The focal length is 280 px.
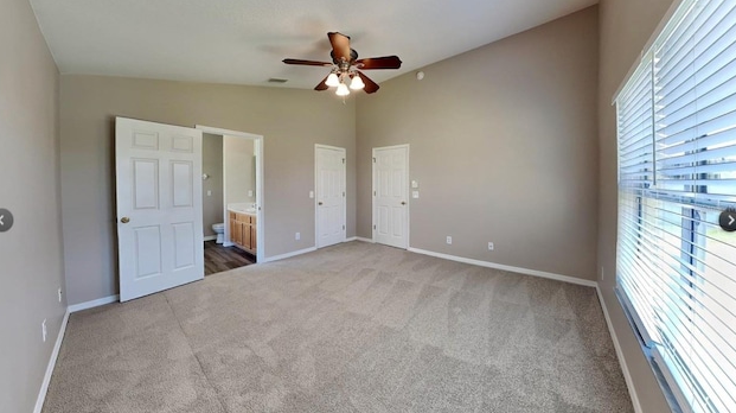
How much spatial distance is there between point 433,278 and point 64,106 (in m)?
4.42

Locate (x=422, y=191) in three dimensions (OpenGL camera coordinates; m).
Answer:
(0.96, 0.26, -4.95)

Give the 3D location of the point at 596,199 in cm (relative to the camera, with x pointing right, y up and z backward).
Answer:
(268, 8, -331)

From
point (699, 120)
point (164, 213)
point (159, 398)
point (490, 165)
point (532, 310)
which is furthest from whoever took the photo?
point (490, 165)

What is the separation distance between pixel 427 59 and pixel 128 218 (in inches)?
175

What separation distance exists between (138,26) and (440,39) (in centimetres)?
317

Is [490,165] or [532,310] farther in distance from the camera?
[490,165]

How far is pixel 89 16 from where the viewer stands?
200cm

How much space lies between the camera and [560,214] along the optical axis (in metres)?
3.60

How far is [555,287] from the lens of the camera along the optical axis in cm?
336

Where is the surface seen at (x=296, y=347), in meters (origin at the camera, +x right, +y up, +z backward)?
(-0.56, -1.10, -2.19)

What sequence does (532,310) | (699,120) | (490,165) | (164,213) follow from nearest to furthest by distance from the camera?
(699,120) < (532,310) < (164,213) < (490,165)

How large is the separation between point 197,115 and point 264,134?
0.96m

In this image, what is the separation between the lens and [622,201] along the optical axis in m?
2.21

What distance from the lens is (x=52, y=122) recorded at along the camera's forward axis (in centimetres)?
243

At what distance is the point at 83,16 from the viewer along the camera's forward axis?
199 centimetres

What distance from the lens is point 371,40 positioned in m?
3.29

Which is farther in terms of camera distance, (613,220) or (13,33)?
(613,220)

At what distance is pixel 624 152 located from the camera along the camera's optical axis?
84.8 inches

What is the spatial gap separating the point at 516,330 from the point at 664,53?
6.90ft

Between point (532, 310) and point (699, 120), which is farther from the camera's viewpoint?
point (532, 310)

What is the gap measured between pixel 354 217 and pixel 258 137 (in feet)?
8.55

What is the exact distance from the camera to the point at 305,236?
5.07 metres
